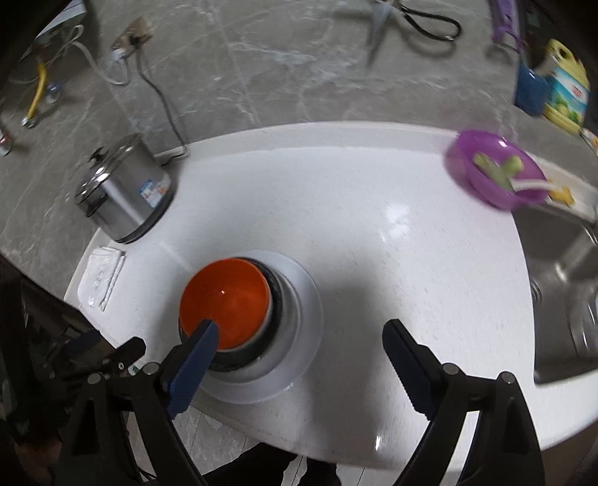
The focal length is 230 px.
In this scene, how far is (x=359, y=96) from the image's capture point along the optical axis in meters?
0.38

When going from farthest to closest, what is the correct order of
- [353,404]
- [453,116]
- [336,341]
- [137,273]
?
1. [137,273]
2. [453,116]
3. [336,341]
4. [353,404]

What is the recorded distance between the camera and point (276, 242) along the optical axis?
1.250 feet

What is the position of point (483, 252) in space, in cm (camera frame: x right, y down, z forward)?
(29.5, -0.8, 27.7)

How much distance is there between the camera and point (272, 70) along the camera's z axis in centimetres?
36.1

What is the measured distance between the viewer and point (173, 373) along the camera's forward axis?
6.8cm

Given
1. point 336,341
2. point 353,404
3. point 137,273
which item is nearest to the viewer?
point 353,404

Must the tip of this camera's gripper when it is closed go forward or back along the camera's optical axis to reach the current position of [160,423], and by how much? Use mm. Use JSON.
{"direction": "back", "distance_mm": 83}

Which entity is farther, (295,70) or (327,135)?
(327,135)

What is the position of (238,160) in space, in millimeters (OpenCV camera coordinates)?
(-161, -260, 556)

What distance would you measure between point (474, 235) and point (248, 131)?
0.56m

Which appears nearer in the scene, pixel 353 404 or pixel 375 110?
pixel 353 404

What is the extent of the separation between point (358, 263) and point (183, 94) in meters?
0.60

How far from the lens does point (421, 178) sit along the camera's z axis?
15.07 inches

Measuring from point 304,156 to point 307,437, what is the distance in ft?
1.75

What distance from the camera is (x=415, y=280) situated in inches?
11.36

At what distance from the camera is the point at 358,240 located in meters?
0.34

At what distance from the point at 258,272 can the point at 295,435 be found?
210 mm

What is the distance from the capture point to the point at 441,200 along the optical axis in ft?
1.14

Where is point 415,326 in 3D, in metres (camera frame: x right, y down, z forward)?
(0.150, 0.089, 0.257)

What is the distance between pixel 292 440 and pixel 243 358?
12.8 cm

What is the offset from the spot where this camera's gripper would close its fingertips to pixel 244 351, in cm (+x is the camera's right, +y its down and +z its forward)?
(-5.9, 6.5, 9.8)

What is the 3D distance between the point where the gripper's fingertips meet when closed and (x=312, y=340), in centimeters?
16.9

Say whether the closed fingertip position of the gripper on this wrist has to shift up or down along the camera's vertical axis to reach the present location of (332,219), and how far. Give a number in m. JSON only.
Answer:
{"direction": "up", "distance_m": 0.100}

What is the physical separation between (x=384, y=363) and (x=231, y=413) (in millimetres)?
213

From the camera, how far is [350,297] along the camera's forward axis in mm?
301

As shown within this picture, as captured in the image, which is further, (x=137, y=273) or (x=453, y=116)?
(x=137, y=273)
